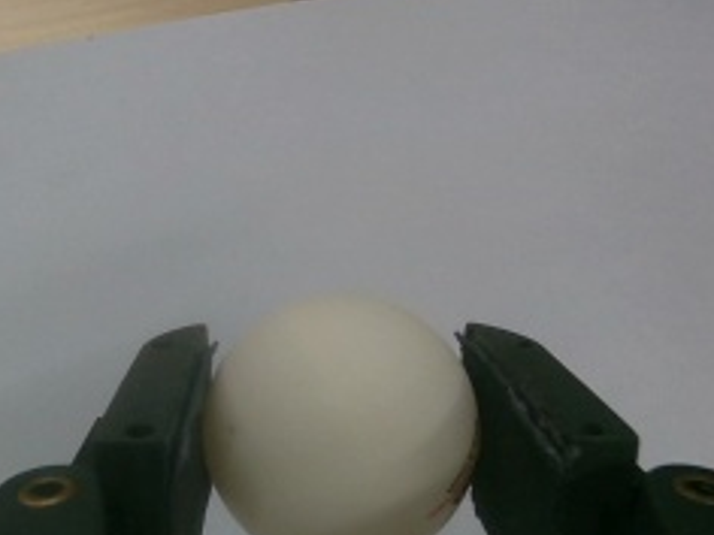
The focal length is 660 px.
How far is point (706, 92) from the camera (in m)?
0.334
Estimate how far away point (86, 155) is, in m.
0.242
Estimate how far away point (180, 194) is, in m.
0.237
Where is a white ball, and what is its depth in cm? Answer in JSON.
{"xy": [364, 482], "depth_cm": 7.7}
